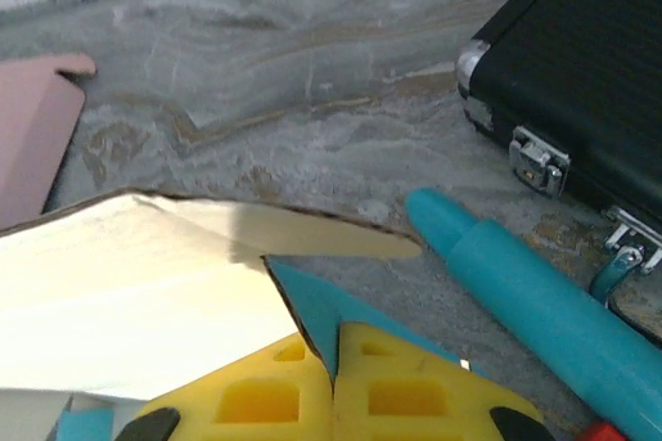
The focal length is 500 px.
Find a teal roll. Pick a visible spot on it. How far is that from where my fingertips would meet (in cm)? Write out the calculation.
Where the fingertips would meet: pixel (333, 353), depth ≈ 9.3 cm
Teal roll: pixel (625, 378), depth ≈ 17.6 cm
Ahead = object depth − fingertip depth = 17.6 − 9.3 = 8.3 cm
Right of the fingertips ≈ 10.4 cm
Down from the fingertips ≈ 4.1 cm
Distance = √(ahead² + right² + down²) = √(8.3² + 10.4² + 4.1²) = 13.9 cm
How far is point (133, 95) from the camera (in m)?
0.36
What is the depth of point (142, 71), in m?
0.37
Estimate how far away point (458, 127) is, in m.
0.27
